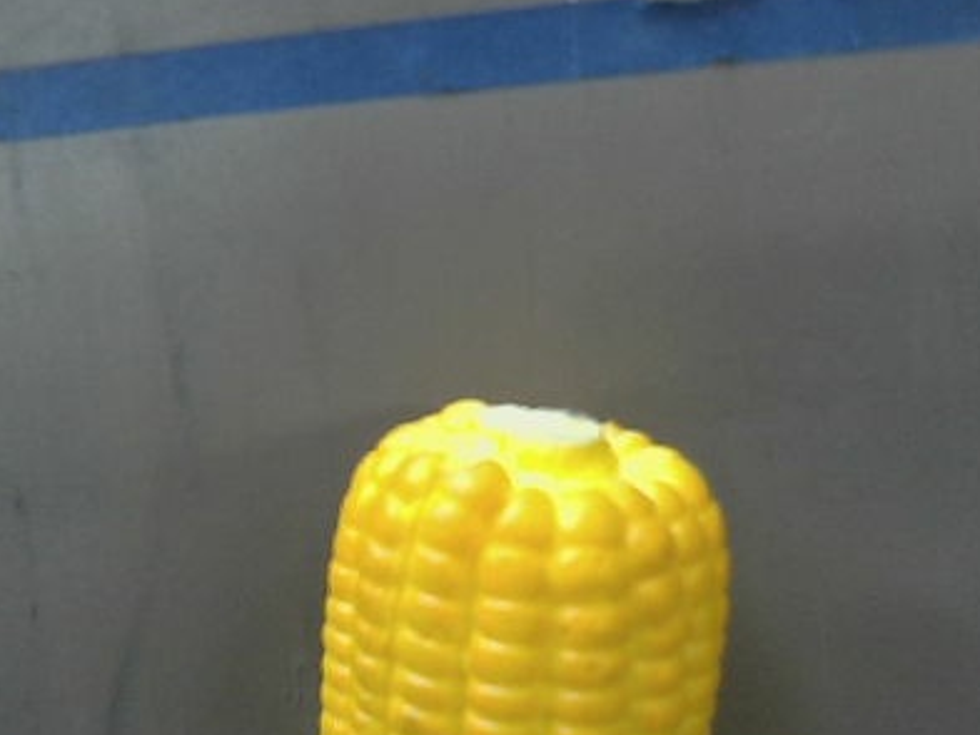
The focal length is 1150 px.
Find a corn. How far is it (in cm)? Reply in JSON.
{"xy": [524, 614], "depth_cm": 12.4}
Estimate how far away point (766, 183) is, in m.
0.16
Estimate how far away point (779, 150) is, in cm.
15.5
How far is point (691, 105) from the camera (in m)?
0.16
